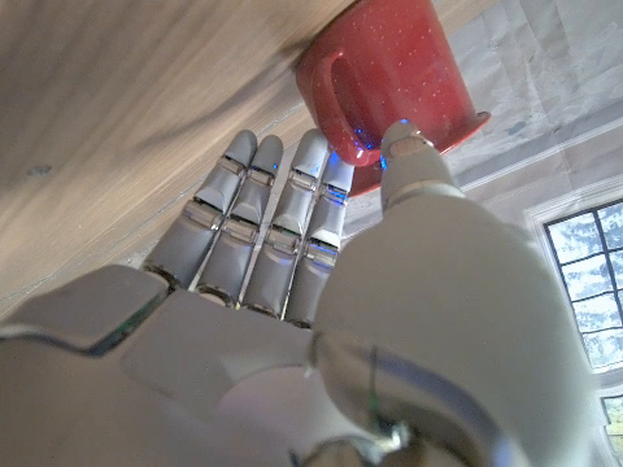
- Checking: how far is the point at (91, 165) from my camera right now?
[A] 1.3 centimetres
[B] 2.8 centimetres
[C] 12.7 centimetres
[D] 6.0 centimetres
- C
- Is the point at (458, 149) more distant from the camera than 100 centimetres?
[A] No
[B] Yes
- A
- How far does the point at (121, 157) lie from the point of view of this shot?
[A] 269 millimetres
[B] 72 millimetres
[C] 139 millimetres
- C
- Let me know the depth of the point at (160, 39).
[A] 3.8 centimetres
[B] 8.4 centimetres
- B
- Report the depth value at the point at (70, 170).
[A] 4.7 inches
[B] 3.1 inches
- A
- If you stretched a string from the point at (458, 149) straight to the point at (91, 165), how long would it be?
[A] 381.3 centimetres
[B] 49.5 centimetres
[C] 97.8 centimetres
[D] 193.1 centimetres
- B
